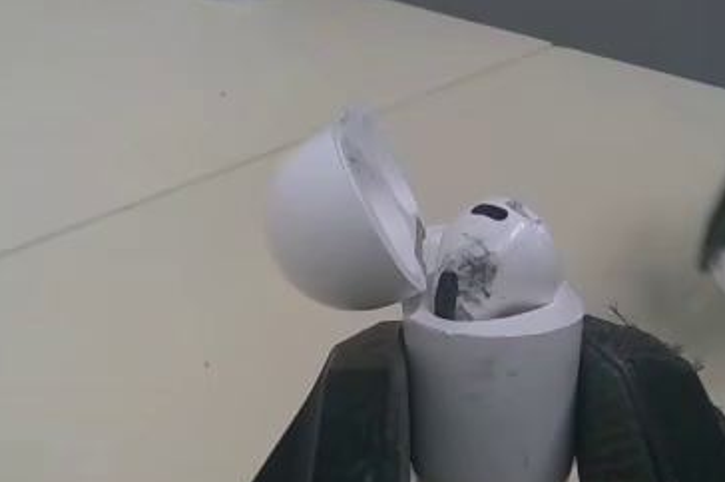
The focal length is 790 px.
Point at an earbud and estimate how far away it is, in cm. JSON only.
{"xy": [498, 269], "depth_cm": 7.8}
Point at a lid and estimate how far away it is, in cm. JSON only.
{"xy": [343, 226], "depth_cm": 8.1}
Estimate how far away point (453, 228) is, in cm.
8.3
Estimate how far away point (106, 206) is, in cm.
31.9
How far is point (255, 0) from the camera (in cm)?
67.5
